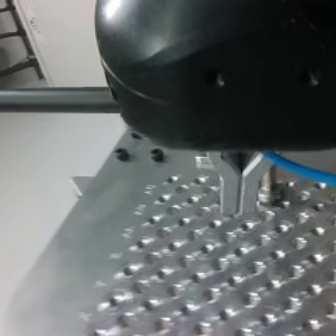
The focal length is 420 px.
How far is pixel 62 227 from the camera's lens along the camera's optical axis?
284 mm

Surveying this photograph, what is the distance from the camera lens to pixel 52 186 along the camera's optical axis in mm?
1556

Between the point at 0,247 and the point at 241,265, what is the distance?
1.281 m

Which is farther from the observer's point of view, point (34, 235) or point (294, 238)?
point (34, 235)

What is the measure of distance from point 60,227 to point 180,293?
10.1 cm

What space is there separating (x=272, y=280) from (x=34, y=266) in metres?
0.140

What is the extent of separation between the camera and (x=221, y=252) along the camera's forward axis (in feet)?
0.783

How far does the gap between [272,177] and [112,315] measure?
0.122 m

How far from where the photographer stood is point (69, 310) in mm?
230

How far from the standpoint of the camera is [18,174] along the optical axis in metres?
1.657

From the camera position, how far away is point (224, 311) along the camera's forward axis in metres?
0.208

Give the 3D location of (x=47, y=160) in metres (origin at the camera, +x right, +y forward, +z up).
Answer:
(-0.463, 1.689, 0.029)

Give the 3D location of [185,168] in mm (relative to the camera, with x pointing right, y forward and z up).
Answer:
(13, 309, -1)

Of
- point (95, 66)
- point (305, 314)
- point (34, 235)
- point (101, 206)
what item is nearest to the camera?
point (305, 314)

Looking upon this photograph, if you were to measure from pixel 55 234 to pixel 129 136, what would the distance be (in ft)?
0.369

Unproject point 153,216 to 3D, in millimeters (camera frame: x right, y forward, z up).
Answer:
(-9, 275, -31)

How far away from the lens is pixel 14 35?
82.65 inches

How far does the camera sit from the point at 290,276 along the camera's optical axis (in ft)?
0.712

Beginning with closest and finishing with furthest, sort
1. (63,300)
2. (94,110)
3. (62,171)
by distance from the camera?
(63,300) → (94,110) → (62,171)

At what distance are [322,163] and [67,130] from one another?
5.387 feet

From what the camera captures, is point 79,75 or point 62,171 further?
point 79,75

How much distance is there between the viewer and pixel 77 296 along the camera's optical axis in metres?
0.236
